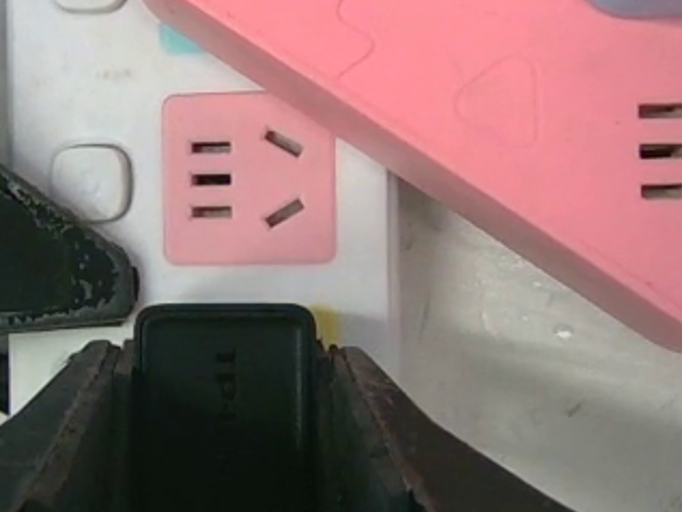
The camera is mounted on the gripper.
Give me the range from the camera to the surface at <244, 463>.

Approximately 4.9 inches

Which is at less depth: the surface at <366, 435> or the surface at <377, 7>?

The surface at <366, 435>

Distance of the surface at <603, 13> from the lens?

Approximately 6.0 inches

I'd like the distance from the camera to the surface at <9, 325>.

Approximately 6.7 inches

